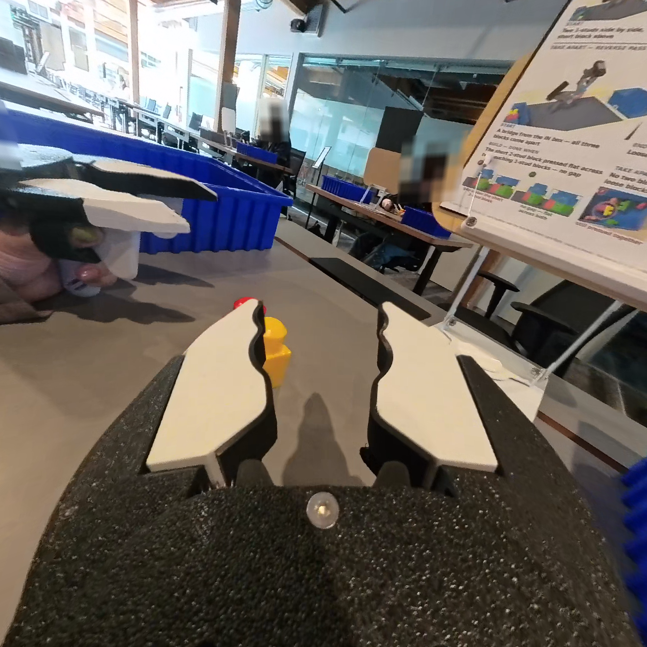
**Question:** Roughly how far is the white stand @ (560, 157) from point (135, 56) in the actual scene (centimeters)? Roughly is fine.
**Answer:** The white stand @ (560, 157) and point (135, 56) sit about 757 centimeters from each other.

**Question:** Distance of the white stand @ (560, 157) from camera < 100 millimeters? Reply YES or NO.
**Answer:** NO

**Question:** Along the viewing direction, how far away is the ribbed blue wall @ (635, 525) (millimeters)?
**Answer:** The camera sees the ribbed blue wall @ (635, 525) at a depth of 216 millimeters.

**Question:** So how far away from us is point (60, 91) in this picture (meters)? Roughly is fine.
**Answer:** Seen from the camera, point (60, 91) lies at a depth of 2.39 meters.

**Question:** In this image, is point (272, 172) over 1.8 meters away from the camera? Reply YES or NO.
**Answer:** YES

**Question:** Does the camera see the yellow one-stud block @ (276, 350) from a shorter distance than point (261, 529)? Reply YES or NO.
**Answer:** NO

